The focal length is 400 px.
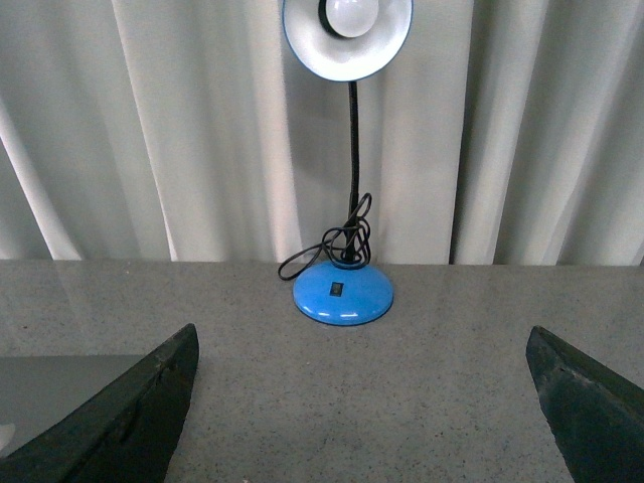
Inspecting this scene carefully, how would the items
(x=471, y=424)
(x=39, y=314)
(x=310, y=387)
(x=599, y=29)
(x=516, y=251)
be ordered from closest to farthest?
(x=471, y=424) < (x=310, y=387) < (x=599, y=29) < (x=39, y=314) < (x=516, y=251)

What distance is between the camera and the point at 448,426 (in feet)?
1.247

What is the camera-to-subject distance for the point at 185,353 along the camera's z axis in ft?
0.292

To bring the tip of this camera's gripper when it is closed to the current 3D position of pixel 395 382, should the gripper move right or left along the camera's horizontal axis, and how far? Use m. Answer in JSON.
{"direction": "right", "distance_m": 0.070}

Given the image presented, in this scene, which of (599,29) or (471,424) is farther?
(599,29)

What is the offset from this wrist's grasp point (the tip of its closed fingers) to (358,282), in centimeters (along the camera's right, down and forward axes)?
(4.0, 2.6, 43.7)

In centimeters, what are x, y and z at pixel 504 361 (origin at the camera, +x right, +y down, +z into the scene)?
(20.7, 13.1, 45.2)

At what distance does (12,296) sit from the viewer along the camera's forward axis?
1.829ft

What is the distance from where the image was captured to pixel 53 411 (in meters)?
0.386

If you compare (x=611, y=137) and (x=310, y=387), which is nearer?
(x=310, y=387)

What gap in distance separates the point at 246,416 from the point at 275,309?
16.6 centimetres

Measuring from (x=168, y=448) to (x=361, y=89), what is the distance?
1.633 ft

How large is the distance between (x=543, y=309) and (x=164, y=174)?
0.550m

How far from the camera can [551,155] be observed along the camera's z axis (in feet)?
1.820

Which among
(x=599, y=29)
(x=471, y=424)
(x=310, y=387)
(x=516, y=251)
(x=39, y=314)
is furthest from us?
(x=516, y=251)

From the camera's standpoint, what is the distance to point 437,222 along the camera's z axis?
0.594 metres

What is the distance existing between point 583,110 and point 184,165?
531 millimetres

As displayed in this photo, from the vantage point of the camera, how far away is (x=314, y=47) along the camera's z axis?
373 millimetres

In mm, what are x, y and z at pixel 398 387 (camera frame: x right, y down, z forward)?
(80, 149, 420)

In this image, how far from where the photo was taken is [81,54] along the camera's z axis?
0.522 meters

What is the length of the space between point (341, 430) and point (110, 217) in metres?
0.504

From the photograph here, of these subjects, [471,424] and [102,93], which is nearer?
[471,424]

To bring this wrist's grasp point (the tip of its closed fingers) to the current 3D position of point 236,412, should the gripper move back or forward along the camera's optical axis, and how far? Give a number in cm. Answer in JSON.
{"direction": "forward", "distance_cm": 29.4}

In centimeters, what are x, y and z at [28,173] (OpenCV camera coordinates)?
(-41.4, -10.2, 55.8)

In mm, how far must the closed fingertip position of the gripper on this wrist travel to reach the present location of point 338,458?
302

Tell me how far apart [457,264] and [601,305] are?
0.199 m

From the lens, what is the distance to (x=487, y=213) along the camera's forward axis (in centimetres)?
58.4
